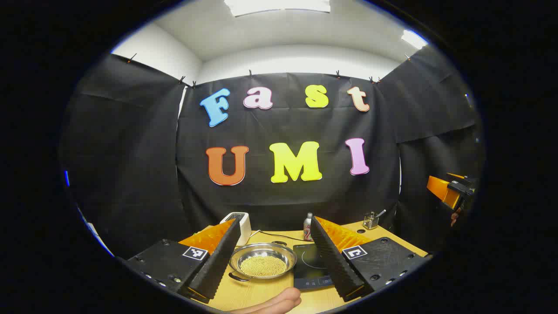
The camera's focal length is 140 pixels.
estimated 3D distance, the point at <323, 135> to the point at <280, 152>:
31.0cm
true distance the point at <199, 155> to the point at <261, 166>:
44.5cm
depth of the point at <280, 152>:
85.2cm
the point at <330, 81> camera distance:
88.5cm
depth at the point at <290, 120>:
86.3cm
distance from the point at <183, 221> to the point at <290, 120>:
114.4cm
